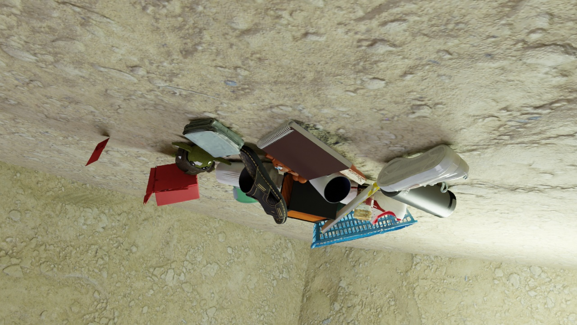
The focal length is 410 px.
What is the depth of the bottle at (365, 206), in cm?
130.3
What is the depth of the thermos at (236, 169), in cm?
128.8
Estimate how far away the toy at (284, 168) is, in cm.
112.5
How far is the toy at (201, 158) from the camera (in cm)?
122.5
